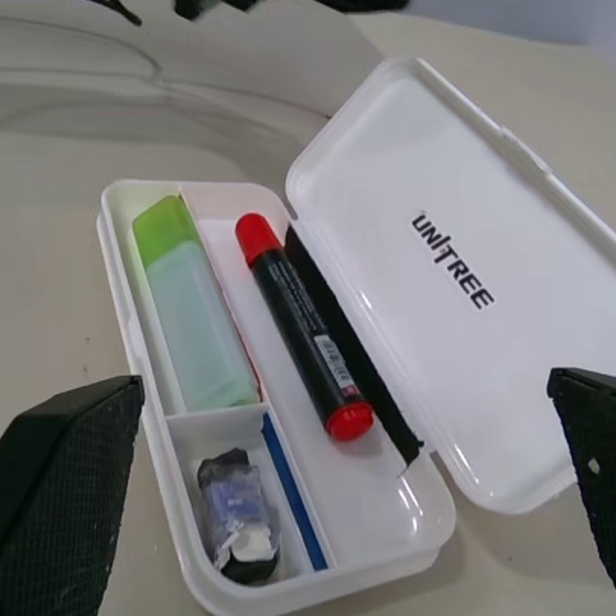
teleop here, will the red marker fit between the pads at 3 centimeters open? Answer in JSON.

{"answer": true}

